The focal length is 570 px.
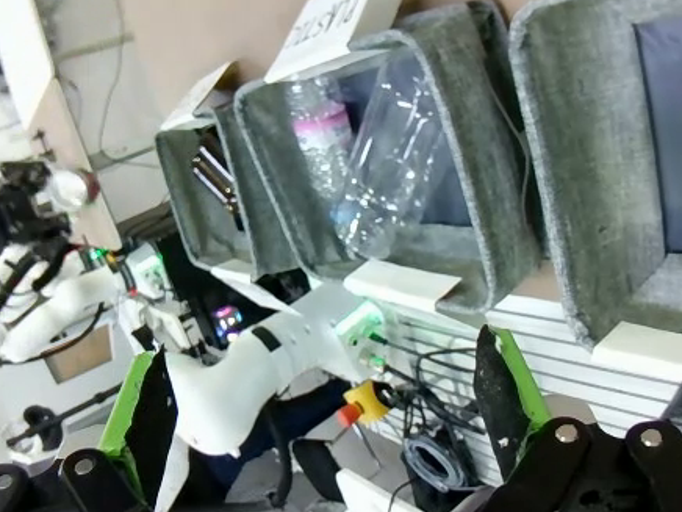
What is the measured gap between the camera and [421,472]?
1.014m

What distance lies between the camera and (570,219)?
337 mm

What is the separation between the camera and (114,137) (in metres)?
2.166

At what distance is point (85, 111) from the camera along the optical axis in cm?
201.0

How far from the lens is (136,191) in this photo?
93.10 inches

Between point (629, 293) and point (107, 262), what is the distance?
1.965m

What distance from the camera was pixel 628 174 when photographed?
35.1cm

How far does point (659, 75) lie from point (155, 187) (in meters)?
2.342

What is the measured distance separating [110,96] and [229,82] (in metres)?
1.605

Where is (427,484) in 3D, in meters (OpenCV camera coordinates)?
(0.175, 0.449, 1.059)

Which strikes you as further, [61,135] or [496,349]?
[61,135]

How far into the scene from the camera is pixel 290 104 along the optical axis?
21.30 inches

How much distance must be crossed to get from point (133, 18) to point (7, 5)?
1492 mm

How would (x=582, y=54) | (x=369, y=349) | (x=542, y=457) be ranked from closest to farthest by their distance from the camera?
1. (x=542, y=457)
2. (x=582, y=54)
3. (x=369, y=349)

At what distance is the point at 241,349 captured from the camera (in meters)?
0.875

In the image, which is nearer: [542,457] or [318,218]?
[542,457]

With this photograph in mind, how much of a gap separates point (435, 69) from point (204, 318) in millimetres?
1902

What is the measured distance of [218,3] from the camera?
689mm

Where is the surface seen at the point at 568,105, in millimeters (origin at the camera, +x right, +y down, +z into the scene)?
(144, -92, 330)

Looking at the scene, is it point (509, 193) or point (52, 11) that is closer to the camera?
point (509, 193)

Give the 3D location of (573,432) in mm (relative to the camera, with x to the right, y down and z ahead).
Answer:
(46, 35, 104)

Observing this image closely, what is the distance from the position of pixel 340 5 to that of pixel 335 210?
0.714 ft

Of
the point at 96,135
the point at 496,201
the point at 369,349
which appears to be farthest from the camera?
the point at 96,135
